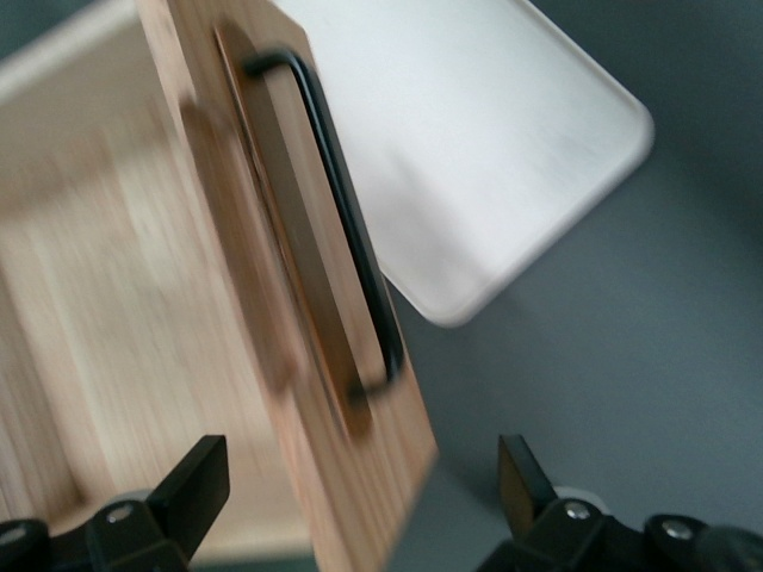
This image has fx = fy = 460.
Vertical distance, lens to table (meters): 0.45
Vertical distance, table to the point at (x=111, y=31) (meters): 0.30
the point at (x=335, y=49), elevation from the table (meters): 0.00
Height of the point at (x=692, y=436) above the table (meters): 0.00
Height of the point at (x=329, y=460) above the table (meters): 0.31
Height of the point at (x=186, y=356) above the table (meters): 0.22
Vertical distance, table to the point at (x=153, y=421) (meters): 0.22
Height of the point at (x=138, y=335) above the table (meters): 0.22
